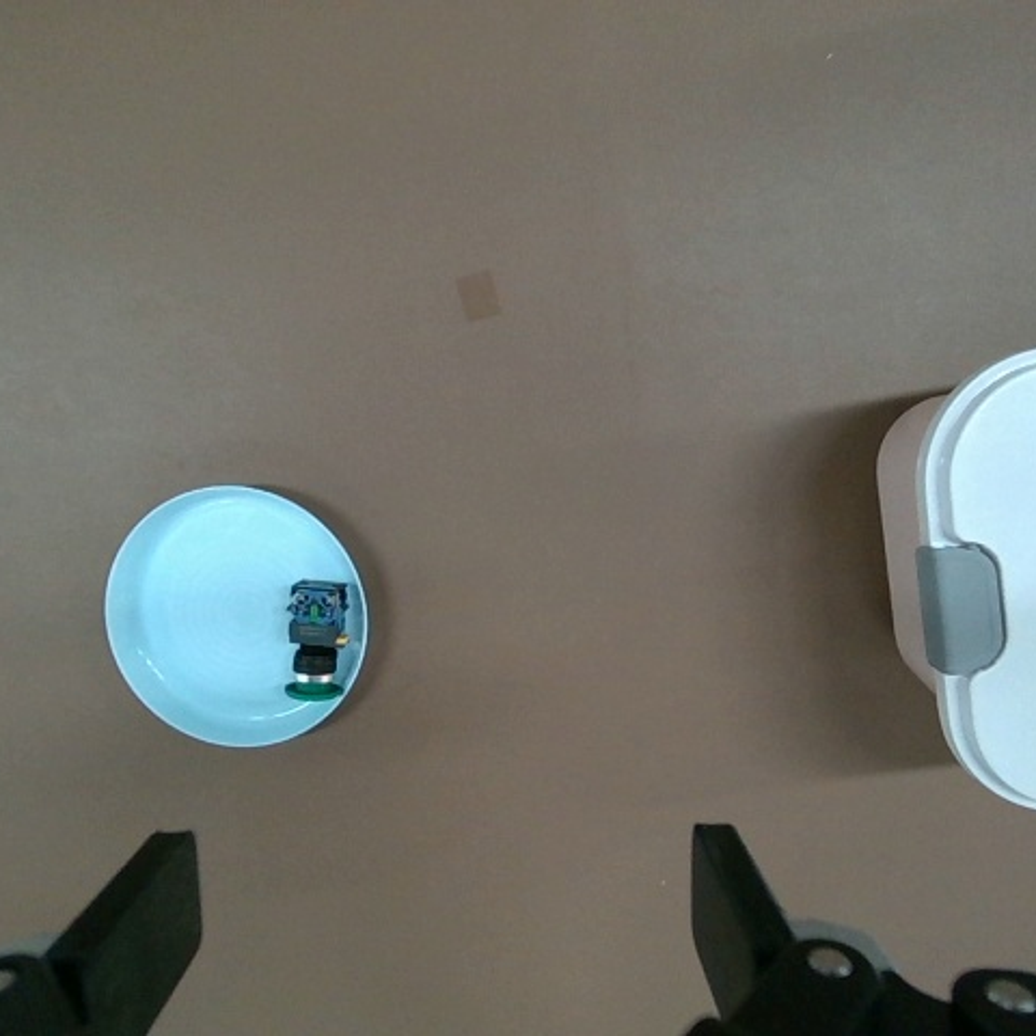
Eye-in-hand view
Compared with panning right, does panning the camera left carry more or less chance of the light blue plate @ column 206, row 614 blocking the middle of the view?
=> More
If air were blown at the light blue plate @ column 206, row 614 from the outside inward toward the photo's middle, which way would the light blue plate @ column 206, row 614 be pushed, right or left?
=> Right
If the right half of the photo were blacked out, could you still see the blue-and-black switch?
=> Yes
